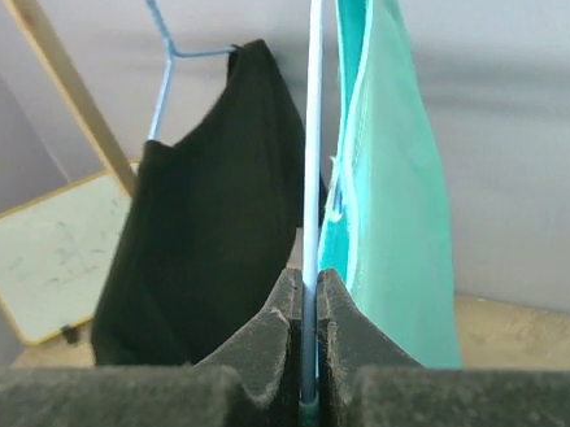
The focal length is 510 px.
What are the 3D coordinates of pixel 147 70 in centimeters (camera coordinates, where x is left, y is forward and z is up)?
(18.5, 70.1, 19.2)

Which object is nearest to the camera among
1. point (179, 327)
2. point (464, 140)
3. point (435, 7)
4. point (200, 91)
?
point (179, 327)

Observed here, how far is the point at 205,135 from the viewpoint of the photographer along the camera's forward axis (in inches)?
16.70

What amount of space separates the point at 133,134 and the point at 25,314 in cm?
33.8

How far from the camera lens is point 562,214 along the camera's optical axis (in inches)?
23.33

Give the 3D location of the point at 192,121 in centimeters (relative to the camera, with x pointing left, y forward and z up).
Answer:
(13.0, 73.6, 13.1)

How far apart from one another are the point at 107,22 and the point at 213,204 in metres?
0.377

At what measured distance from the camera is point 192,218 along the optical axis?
0.403 meters

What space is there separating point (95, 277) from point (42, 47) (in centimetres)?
46.2

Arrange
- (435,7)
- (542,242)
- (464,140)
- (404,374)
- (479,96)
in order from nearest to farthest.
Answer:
(404,374), (435,7), (479,96), (464,140), (542,242)

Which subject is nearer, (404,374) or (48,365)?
(404,374)

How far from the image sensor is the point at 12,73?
80.2 cm

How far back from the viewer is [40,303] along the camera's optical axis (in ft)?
2.741

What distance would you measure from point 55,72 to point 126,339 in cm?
29.1

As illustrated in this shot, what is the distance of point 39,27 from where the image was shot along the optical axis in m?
0.470

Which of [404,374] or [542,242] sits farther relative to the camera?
[542,242]

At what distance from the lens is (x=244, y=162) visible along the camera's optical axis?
486 millimetres

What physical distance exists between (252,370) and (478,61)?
1.660ft

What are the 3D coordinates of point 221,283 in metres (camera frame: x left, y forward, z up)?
(0.054, 0.439, -0.060)

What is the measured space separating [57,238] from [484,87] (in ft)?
2.198

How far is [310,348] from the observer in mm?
97

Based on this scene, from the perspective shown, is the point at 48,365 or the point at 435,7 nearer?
the point at 435,7

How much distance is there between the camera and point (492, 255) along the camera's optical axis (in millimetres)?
683
